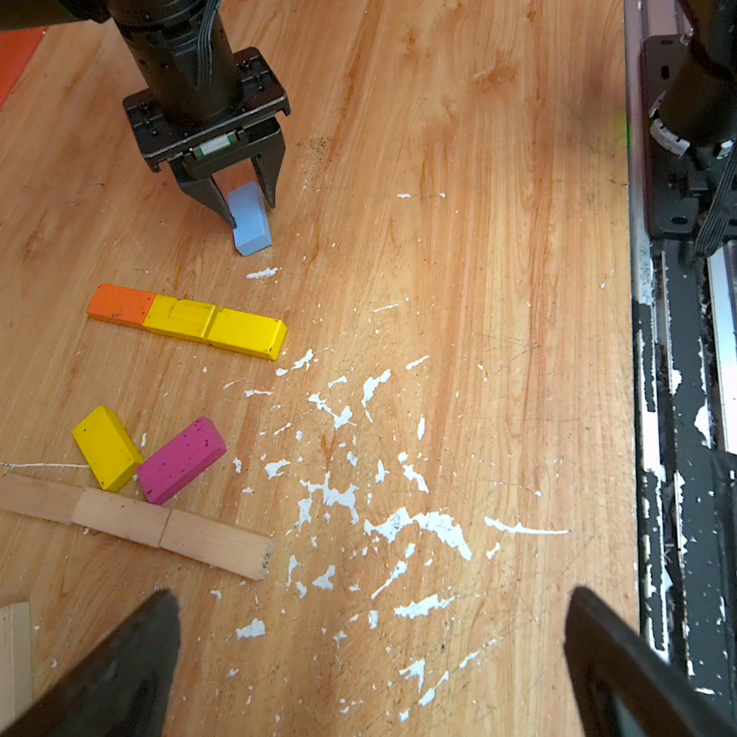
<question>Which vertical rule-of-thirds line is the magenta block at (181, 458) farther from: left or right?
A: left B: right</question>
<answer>B</answer>
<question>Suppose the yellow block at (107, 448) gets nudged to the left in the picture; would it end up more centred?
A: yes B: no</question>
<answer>B</answer>
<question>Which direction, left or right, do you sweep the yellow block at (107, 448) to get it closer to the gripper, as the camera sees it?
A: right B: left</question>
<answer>A</answer>
